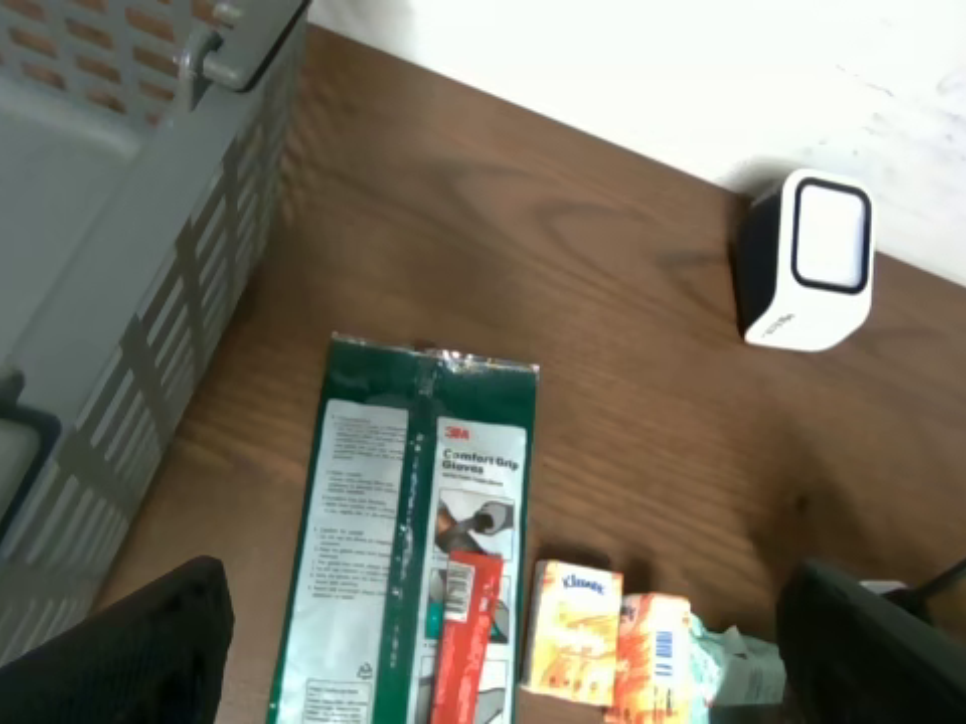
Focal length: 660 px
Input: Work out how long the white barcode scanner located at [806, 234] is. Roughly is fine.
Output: The real-world length of the white barcode scanner located at [806, 234] comes to approximately 142 mm.
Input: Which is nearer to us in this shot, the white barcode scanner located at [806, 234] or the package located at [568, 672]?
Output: Of the white barcode scanner located at [806, 234] and the package located at [568, 672], the lower depth value goes to the package.
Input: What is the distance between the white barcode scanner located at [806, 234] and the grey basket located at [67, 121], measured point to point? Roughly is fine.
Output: The white barcode scanner located at [806, 234] and the grey basket located at [67, 121] sit about 513 mm from each other.
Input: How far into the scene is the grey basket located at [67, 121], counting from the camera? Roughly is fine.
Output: Measured from the camera, the grey basket located at [67, 121] is 409 mm away.
